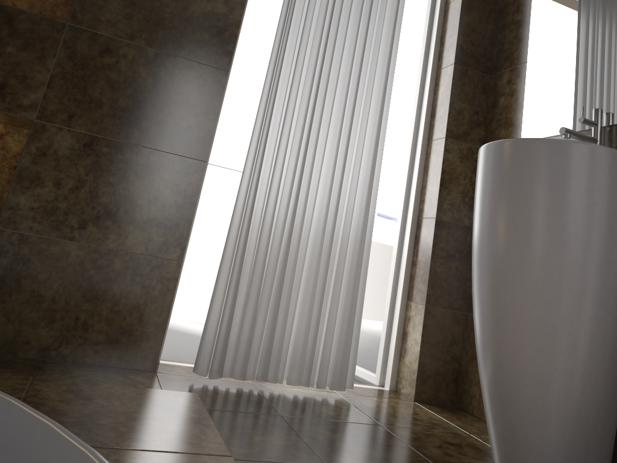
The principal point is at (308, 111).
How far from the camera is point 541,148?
4.89 ft

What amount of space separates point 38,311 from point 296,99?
1.12 metres

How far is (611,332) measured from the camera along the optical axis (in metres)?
1.38

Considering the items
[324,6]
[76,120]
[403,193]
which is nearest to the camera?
[76,120]

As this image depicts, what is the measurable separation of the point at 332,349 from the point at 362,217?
50 centimetres

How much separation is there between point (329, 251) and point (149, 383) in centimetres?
74

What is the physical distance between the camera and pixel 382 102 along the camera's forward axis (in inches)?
85.3

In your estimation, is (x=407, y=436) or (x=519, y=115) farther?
(x=519, y=115)

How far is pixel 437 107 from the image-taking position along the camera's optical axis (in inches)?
96.2

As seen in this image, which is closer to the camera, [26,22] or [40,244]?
[40,244]

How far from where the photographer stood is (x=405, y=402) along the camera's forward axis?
1.98 meters

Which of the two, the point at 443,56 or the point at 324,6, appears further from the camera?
the point at 443,56

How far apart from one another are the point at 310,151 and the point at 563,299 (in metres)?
0.98

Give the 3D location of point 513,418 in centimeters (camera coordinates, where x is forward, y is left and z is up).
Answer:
(139, -55, -82)

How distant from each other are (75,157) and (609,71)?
1.87 meters

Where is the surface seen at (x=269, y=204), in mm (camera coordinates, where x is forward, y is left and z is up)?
(1902, 142, -339)

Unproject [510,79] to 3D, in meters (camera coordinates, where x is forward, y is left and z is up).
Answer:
(2.32, -0.90, 0.14)

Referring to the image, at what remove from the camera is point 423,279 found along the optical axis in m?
2.17

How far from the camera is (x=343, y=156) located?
206 cm

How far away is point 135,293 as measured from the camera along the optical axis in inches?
68.5

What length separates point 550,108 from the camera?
2039 millimetres

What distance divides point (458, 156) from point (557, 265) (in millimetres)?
950

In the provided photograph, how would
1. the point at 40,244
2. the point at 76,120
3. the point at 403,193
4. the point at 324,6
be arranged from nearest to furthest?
1. the point at 40,244
2. the point at 76,120
3. the point at 324,6
4. the point at 403,193
